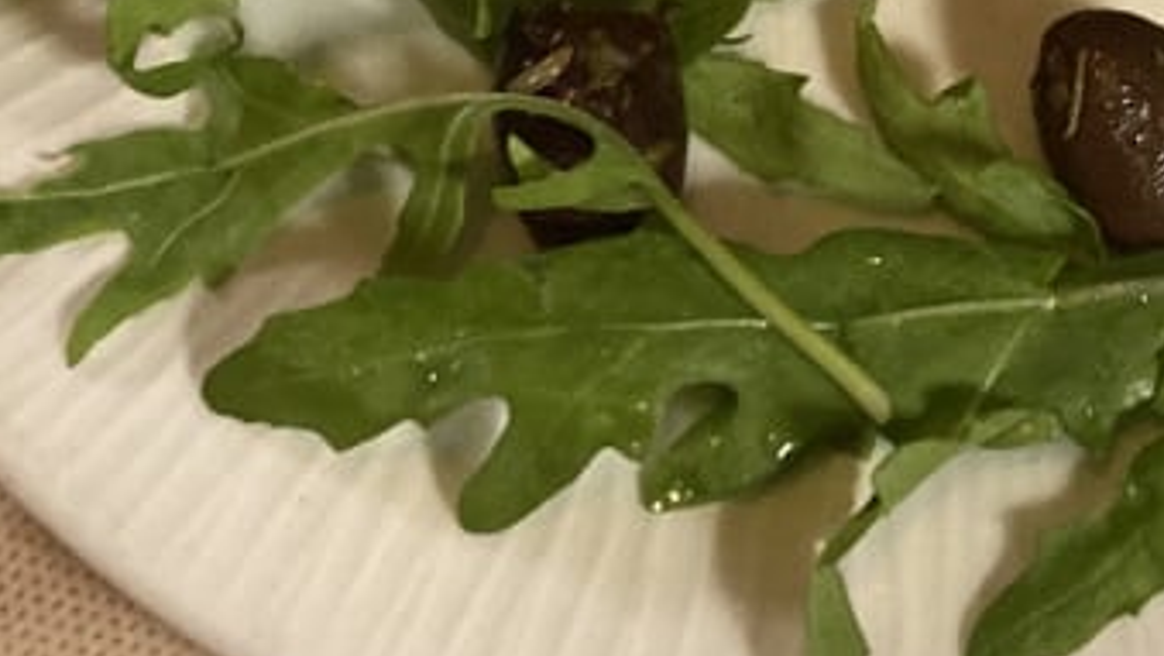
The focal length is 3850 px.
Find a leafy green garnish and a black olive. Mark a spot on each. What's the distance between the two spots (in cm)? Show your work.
Leafy green garnish: pixel (1073, 365), depth ~ 35.3 cm
Black olive: pixel (606, 87), depth ~ 36.4 cm
Offset across the image ~ 5.1 cm
Depth offset = 36.4 - 35.3 = 1.1 cm
Distance = sqrt(offset across the image**2 + depth offset**2) = sqrt(5.1**2 + 1.1**2) = 5.2 cm
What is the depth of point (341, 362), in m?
0.342
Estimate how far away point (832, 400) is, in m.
0.352
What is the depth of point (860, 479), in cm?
35.6
